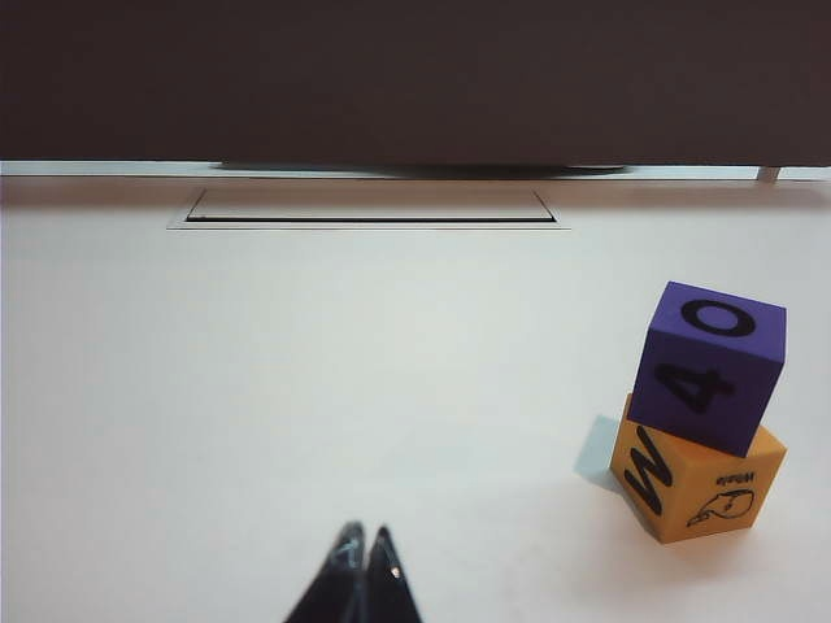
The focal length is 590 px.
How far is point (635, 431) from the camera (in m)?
0.288
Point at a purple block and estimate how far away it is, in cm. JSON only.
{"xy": [714, 351], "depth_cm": 24.1}
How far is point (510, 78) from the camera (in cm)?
65.7
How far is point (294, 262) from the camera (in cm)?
52.1
